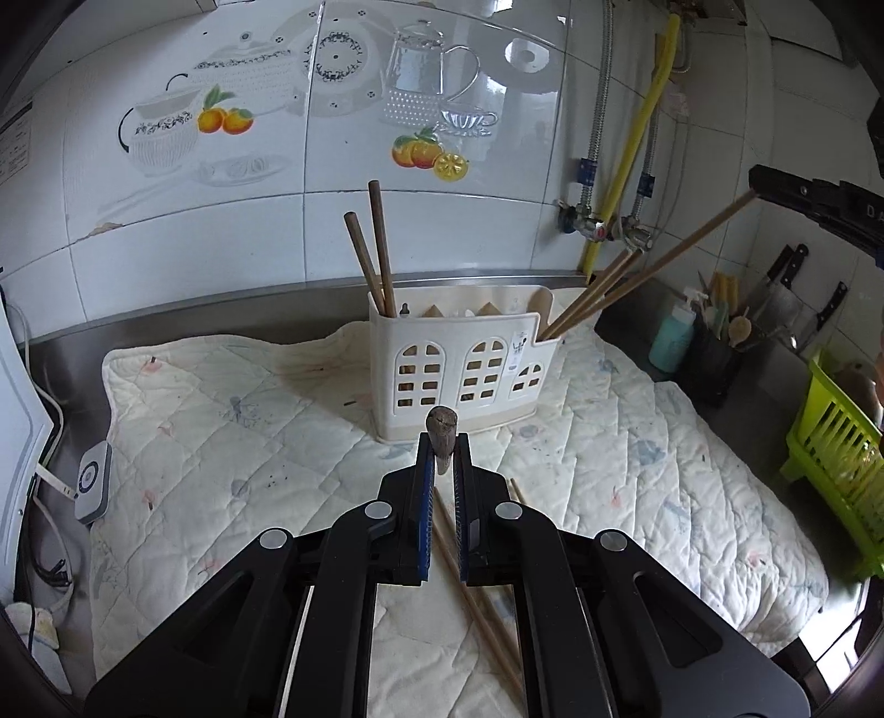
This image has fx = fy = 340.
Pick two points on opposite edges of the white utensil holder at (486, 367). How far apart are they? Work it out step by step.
True size ≈ 15.1 cm
Edge pixels: (460, 286), (468, 430)
Size in pixels = sqrt((468 - 460)^2 + (430 - 286)^2) = 144 px
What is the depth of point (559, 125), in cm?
38.9
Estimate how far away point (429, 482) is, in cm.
9.3
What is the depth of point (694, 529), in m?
0.26
